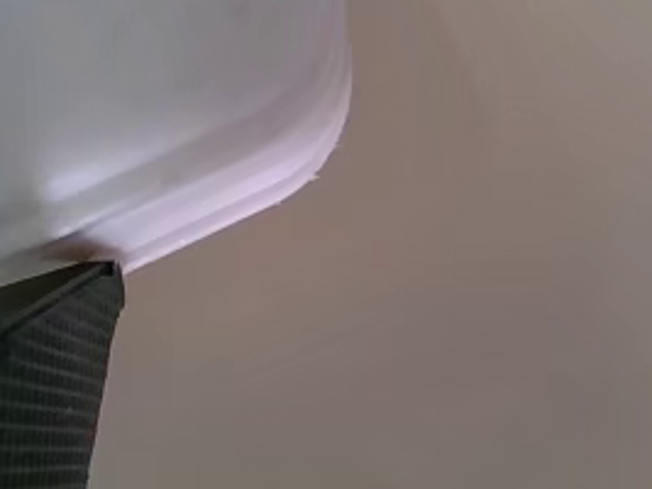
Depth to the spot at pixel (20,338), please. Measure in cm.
Roughly 7.5 cm from the viewpoint.

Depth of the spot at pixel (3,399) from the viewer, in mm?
The camera is 72 mm from the spot at pixel (3,399).

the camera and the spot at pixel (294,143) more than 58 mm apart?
Yes.

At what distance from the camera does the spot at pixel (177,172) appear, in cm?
I'd estimate 9.2 cm.

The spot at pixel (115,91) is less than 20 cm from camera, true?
Yes.

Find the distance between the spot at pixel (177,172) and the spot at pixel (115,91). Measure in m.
0.009 m or so.

